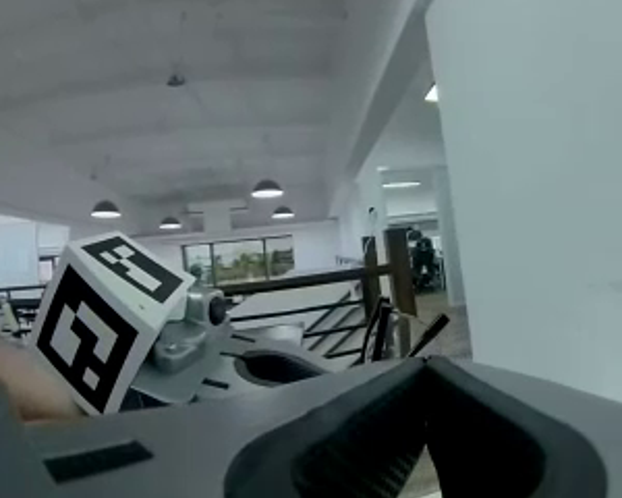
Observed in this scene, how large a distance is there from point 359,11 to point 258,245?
404.3cm

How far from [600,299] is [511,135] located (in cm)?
46.5

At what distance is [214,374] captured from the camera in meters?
0.176

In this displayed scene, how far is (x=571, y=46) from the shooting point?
38.6 centimetres

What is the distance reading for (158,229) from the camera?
19.505 feet

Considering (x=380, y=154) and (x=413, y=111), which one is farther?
(x=380, y=154)

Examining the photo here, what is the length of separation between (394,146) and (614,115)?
4165 mm

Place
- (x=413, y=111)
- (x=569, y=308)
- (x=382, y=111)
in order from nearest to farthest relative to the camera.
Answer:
(x=569, y=308), (x=382, y=111), (x=413, y=111)

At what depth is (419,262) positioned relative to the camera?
471.2cm

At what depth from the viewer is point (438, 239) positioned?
456.6cm

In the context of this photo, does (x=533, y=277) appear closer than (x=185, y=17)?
Yes

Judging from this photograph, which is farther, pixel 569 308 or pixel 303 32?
pixel 303 32

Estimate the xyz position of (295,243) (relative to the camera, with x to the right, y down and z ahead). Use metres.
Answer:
(-0.268, -0.087, 5.562)

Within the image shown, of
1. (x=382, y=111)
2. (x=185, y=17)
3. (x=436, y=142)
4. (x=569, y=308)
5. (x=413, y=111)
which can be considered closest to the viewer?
(x=569, y=308)

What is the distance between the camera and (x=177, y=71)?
12.402 ft

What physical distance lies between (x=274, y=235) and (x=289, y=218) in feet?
1.248

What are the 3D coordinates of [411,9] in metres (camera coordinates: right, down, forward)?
(0.359, -1.021, 1.056)

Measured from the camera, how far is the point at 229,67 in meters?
3.793

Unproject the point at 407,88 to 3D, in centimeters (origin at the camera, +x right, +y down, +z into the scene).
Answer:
(57.1, -103.8, 178.3)

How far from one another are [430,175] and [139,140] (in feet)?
15.729

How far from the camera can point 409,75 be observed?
5.342ft

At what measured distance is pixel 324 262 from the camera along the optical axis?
5411mm

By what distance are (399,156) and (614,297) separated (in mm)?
4220
